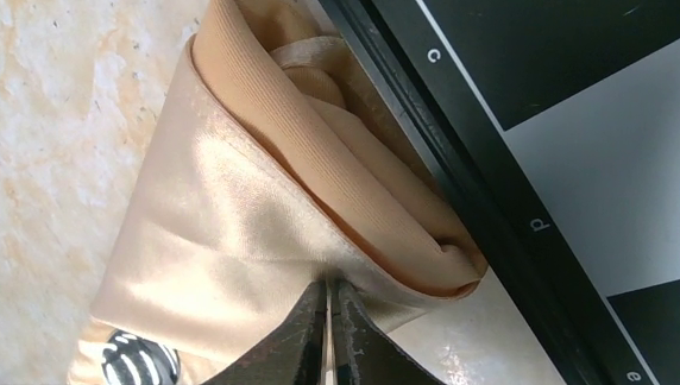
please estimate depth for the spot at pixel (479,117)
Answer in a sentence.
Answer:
The camera depth at the spot at pixel (479,117) is 9.0 cm.
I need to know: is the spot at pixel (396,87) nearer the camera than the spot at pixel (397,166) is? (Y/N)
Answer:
Y
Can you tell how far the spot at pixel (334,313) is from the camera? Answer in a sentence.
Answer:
By my estimate, the spot at pixel (334,313) is 12.0 cm from the camera.
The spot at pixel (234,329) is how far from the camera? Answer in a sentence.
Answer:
In camera coordinates, the spot at pixel (234,329) has a depth of 16.3 cm.
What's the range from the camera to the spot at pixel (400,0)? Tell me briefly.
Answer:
The spot at pixel (400,0) sits 8.9 cm from the camera.
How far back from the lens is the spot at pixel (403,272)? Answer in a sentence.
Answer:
In camera coordinates, the spot at pixel (403,272) has a depth of 11.9 cm.
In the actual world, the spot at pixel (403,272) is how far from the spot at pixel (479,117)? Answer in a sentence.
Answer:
From the spot at pixel (403,272) to the spot at pixel (479,117) it is 4.4 cm.
